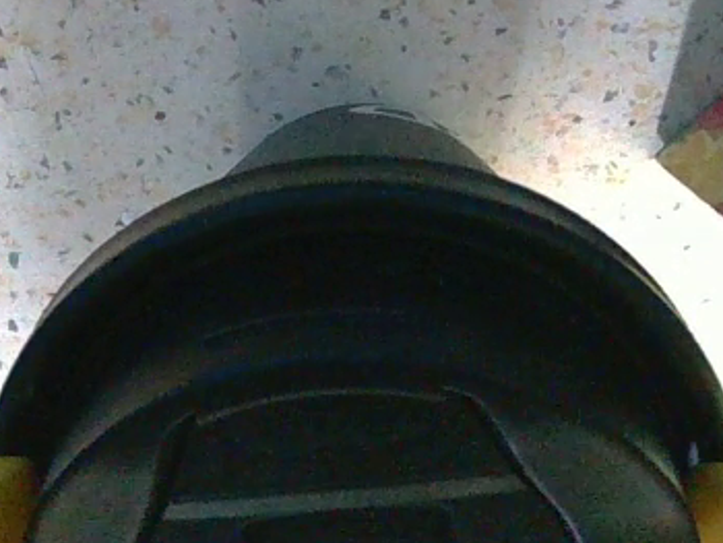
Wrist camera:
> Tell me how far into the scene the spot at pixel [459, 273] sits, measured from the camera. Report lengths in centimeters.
8.2 centimeters.
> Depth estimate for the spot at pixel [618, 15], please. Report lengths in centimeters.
17.7 centimeters.
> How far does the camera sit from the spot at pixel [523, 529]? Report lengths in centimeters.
7.6 centimeters.
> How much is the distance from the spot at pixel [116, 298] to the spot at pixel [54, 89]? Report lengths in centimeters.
11.9 centimeters.
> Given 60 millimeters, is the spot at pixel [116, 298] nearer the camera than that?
No.
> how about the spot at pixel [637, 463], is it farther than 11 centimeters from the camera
No.
